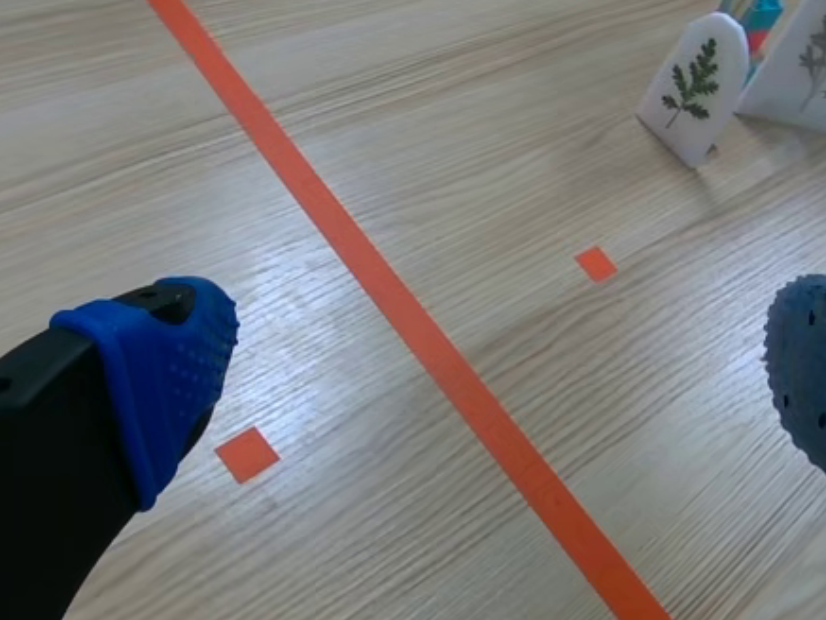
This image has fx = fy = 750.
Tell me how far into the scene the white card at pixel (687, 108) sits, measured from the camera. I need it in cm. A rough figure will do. I'd estimate 47 centimeters.
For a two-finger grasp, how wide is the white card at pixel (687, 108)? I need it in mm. Around 54 millimeters across.
